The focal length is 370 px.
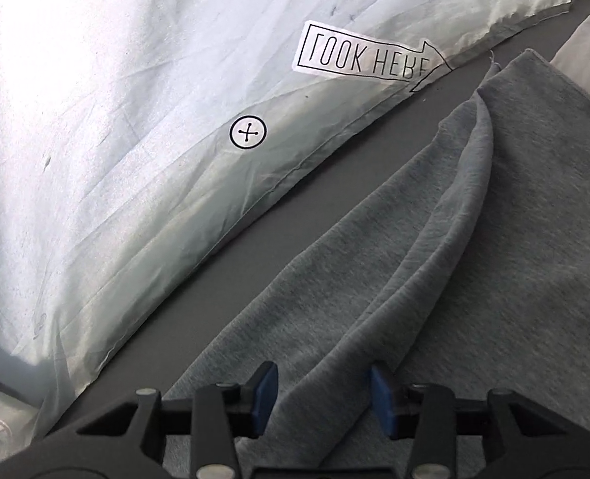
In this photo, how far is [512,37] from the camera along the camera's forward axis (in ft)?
0.947

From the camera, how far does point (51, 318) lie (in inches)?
10.75

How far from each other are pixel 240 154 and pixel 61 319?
21.7 centimetres

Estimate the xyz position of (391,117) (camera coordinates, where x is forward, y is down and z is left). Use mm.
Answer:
(290, -103, -79)

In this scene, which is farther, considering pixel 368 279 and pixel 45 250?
pixel 45 250

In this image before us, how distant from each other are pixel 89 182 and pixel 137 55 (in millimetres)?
99

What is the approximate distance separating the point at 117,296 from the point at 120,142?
0.131 meters

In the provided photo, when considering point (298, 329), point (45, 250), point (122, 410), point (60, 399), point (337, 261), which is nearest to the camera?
point (122, 410)

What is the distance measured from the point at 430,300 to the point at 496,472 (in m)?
0.109

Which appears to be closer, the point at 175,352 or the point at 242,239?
the point at 175,352

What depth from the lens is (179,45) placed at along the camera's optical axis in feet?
0.743

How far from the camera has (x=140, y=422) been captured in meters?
0.071

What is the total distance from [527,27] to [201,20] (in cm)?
32.4

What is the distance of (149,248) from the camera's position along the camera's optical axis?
293 millimetres

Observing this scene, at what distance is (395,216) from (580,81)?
0.175 meters

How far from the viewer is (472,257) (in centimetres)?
17.7

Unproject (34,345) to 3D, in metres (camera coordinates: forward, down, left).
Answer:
(0.263, 0.087, 0.240)

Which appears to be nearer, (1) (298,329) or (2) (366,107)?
(1) (298,329)

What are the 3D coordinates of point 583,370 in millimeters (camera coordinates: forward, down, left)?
(117, 54, -125)

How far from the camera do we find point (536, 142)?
0.202 metres

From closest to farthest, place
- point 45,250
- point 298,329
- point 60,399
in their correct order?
point 298,329 < point 45,250 < point 60,399

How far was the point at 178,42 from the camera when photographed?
22.5 cm

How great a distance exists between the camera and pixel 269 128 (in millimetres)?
297
